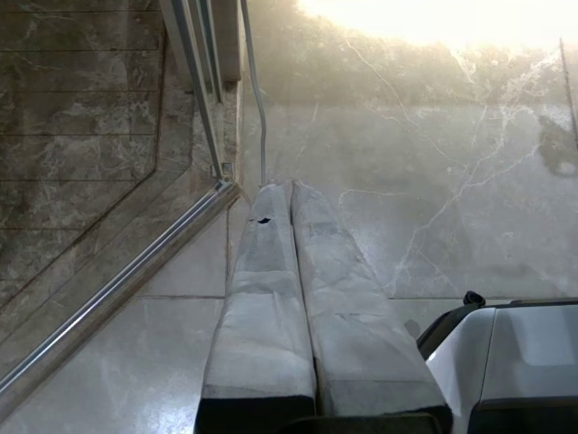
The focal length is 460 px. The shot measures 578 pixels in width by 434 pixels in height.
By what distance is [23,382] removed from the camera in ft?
1.939

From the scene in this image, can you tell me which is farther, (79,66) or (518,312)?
(79,66)

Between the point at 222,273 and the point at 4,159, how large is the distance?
38.2cm

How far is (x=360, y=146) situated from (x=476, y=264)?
0.253m

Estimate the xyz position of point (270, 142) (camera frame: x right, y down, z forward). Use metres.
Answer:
(-0.035, -0.121, 0.753)

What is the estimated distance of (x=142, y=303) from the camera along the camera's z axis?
2.155 ft

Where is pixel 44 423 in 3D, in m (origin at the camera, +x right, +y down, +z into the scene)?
(-0.336, 0.283, 0.600)

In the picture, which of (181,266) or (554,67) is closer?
(181,266)

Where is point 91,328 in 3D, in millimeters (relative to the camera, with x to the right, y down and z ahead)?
(-282, 157, 629)

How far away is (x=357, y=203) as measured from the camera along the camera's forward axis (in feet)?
2.422

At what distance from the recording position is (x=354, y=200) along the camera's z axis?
2.425 ft

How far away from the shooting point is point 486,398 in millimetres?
450

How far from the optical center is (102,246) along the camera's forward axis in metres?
0.657

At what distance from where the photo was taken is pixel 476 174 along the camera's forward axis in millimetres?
767

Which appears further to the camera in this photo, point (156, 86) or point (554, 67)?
point (554, 67)

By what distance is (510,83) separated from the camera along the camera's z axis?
0.815m

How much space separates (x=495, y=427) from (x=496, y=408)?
0.017 meters

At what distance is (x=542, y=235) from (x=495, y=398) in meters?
0.383

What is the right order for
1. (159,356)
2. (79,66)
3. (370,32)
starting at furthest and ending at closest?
1. (370,32)
2. (79,66)
3. (159,356)

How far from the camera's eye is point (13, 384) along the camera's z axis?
584 mm

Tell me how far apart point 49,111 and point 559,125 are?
2.732ft

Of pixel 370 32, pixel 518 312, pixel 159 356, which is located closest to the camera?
pixel 518 312

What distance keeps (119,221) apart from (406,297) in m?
0.443
